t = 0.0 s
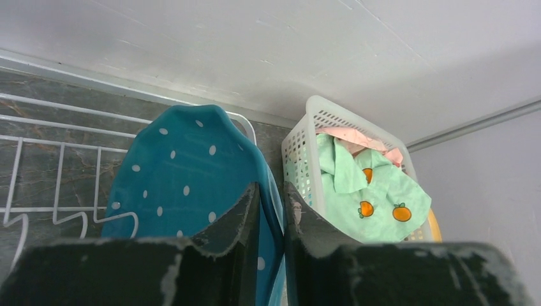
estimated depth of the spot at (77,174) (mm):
274
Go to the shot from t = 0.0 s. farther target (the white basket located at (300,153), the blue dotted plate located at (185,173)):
white basket
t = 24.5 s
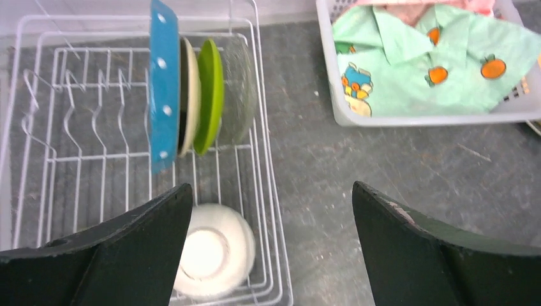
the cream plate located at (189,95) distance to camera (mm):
293
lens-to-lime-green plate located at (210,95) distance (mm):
303
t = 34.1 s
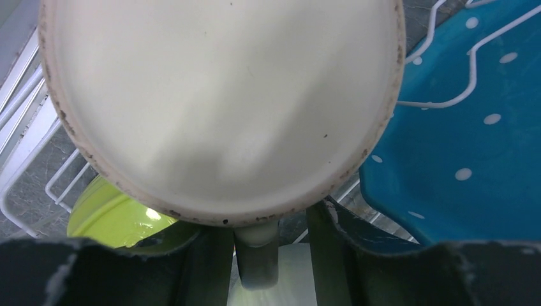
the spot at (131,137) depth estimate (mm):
80
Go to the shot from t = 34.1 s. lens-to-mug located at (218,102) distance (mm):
80
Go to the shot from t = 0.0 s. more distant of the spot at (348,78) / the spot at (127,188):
spot at (348,78)
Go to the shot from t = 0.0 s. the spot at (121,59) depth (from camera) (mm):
326
